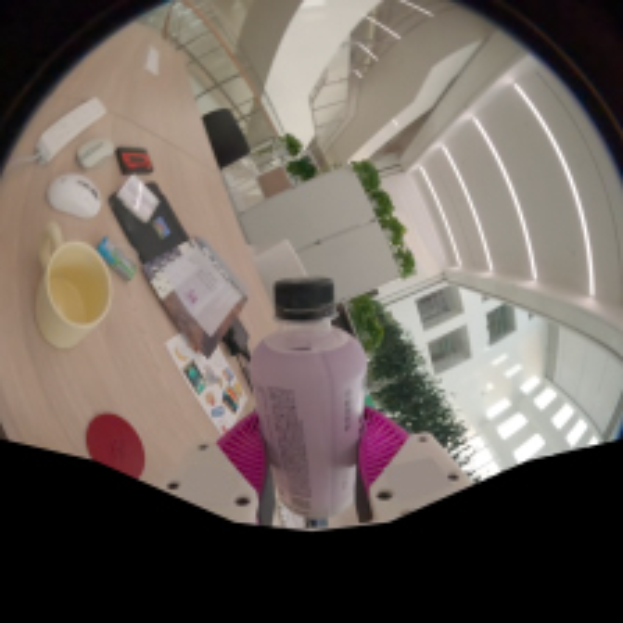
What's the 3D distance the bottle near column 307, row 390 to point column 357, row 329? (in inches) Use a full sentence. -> distance from the bottle near column 307, row 390 to point column 357, row 329 is roughly 125.6 in
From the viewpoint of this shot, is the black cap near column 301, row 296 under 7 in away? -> yes
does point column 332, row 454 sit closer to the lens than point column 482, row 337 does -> yes
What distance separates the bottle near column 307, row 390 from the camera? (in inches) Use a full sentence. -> From the lens, the bottle near column 307, row 390 is about 3.5 in away.
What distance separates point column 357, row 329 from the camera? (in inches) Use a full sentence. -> The camera is separated from point column 357, row 329 by 126.6 in.
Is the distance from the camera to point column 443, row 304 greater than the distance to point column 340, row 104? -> yes
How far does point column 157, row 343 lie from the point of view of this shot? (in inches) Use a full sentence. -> In camera coordinates, point column 157, row 343 has a depth of 12.7 in.
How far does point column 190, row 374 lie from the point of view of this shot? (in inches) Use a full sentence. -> Looking through the camera, point column 190, row 374 is about 14.7 in away.
